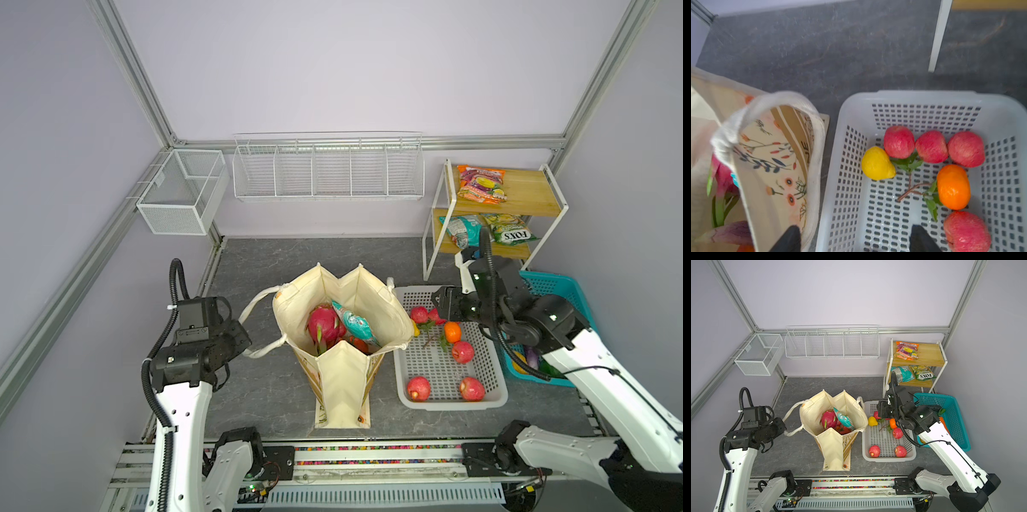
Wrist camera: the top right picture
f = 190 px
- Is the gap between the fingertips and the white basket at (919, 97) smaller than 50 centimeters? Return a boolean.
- True
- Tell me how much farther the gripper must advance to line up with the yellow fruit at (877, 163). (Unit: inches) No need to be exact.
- That'd be 8 inches.
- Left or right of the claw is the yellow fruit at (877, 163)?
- My answer: right.
